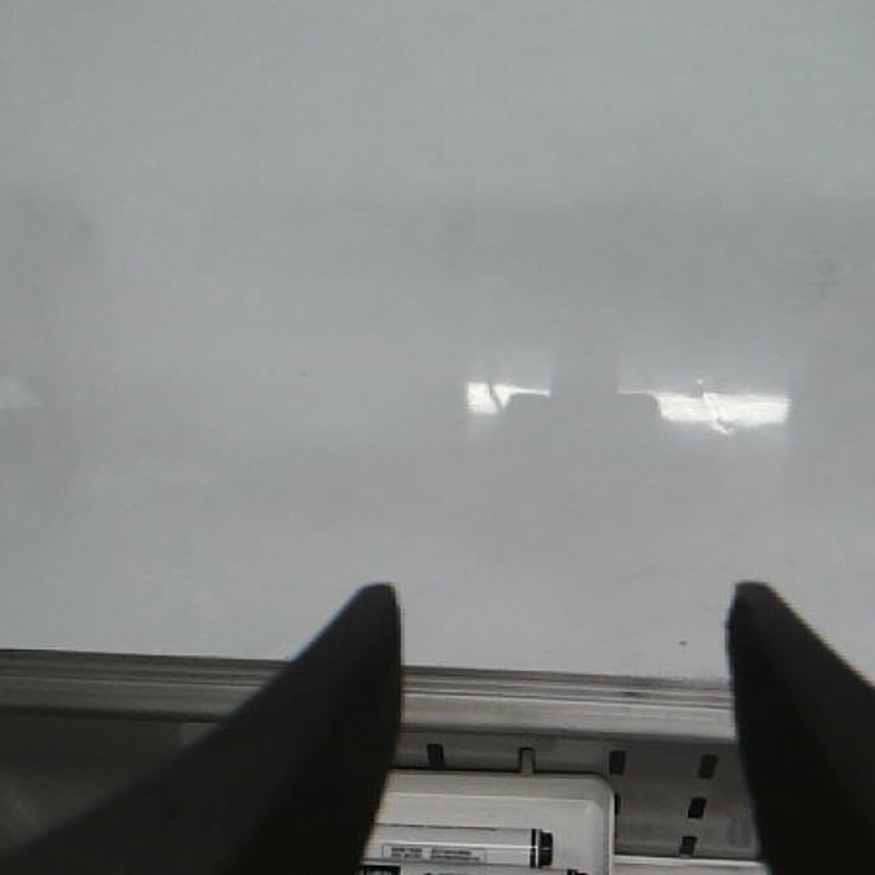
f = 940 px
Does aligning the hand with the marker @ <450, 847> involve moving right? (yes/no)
No.

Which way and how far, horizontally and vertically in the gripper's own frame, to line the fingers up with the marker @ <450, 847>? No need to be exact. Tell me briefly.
You'd move 5 cm left and 26 cm down.

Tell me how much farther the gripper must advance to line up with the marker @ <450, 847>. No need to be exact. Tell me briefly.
Close to 22 cm.

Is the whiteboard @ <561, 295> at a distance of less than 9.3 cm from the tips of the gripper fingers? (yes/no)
No.

